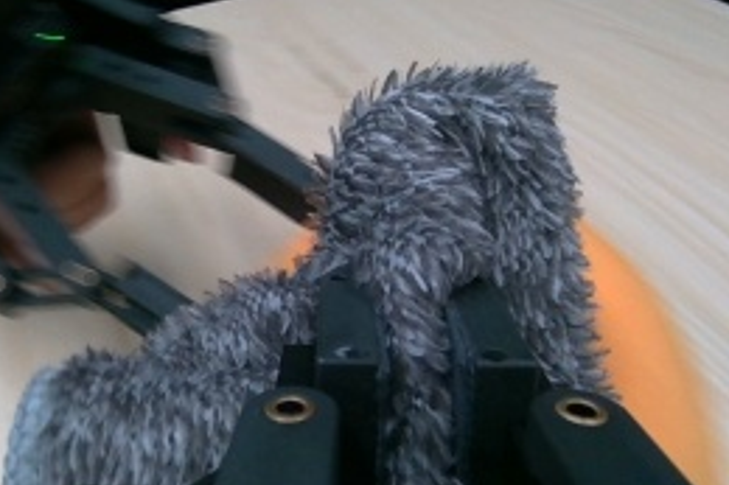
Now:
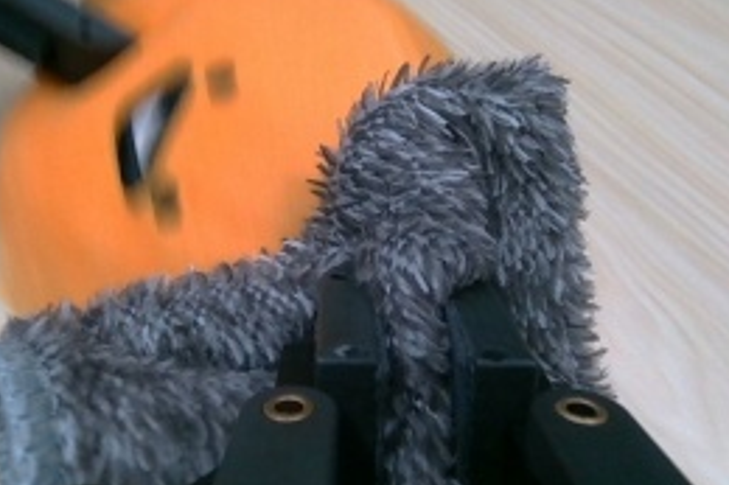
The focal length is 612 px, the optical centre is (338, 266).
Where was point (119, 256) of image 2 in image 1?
hidden
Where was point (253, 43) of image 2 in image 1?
hidden
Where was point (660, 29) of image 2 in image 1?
[697, 189]
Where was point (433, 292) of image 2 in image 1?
moved
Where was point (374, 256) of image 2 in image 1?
moved
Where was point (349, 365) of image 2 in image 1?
on the gripper
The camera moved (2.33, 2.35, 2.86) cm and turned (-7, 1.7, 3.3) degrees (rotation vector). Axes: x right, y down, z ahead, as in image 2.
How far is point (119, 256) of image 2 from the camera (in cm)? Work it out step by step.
Match in image 1: hidden, so can't triangulate
Depth ≈ 12.2 cm
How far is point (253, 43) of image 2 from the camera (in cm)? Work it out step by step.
Match in image 1: hidden, so can't triangulate
Depth ≈ 12.5 cm
